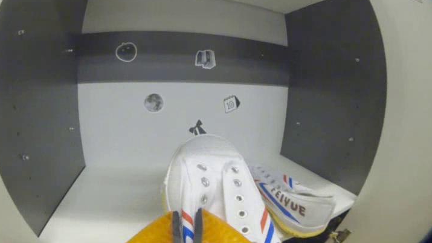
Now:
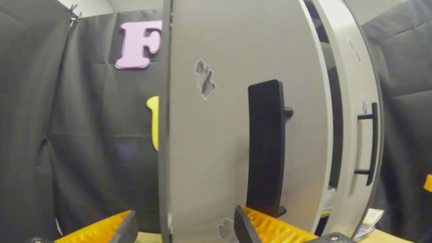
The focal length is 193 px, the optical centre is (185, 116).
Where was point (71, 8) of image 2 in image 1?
out of view
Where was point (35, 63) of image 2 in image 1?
out of view
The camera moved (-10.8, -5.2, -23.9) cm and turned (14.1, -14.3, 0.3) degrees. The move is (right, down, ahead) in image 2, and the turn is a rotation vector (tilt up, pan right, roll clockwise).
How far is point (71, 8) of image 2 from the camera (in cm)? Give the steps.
In image 1: out of view, so can't triangulate
Depth ≈ 96.9 cm
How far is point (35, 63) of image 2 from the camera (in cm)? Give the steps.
In image 1: out of view, so can't triangulate
Depth ≈ 73.1 cm
